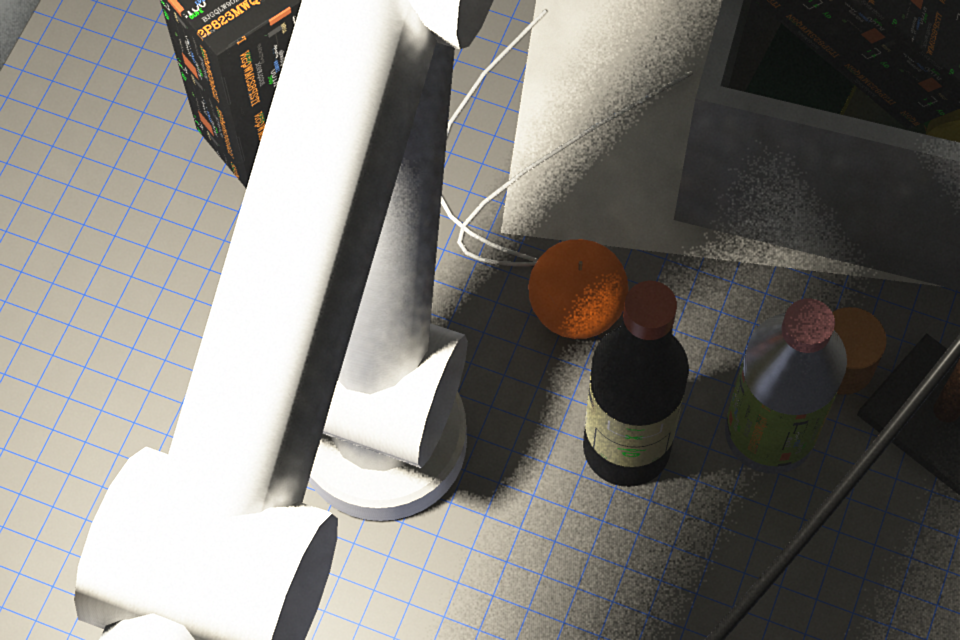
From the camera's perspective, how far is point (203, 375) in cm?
89.5

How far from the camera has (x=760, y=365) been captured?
119.7 cm

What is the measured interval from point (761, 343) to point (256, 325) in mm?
417

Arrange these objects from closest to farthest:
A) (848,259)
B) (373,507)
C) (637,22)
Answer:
1. (373,507)
2. (848,259)
3. (637,22)

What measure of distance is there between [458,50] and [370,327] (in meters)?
0.392

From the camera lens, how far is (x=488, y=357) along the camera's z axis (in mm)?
1351

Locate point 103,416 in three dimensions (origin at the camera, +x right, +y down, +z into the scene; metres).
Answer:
(-0.259, 0.066, 1.336)

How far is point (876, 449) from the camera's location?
43.02 inches

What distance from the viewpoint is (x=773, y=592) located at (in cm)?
128.0

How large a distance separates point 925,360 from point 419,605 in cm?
38.4

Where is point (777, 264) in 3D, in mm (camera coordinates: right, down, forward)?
(211, -39, 1378)

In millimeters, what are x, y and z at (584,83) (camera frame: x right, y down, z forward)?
(77, -175, 1440)

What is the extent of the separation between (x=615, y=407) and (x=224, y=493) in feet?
1.211

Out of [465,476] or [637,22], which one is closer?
[465,476]

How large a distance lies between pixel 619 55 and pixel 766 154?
21.3 centimetres

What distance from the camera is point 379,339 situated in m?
1.132

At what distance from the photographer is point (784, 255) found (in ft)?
4.530

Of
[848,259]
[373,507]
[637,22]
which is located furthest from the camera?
[637,22]

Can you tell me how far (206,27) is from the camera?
123.8 centimetres

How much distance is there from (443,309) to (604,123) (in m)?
0.189

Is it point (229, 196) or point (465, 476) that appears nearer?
point (465, 476)

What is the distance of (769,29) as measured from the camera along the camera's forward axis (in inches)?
57.25
